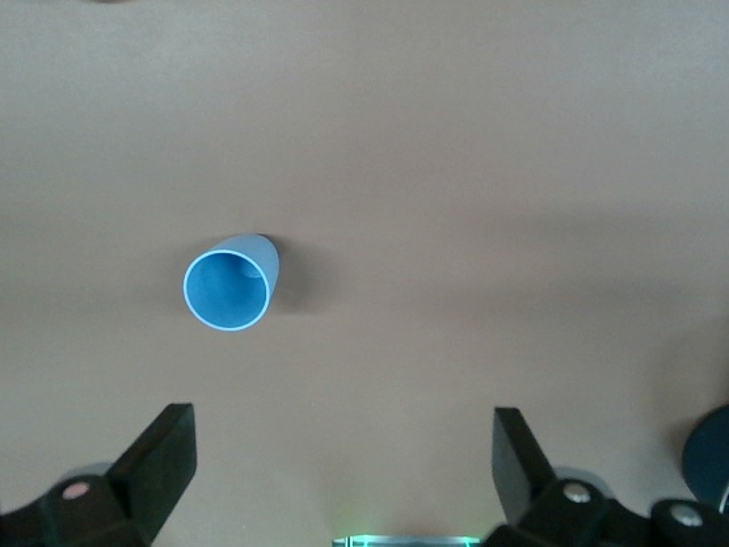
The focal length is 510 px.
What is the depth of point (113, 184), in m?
0.54
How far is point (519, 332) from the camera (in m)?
0.58
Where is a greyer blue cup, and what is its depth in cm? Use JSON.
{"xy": [228, 283], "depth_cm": 53.6}
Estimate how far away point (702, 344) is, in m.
0.59
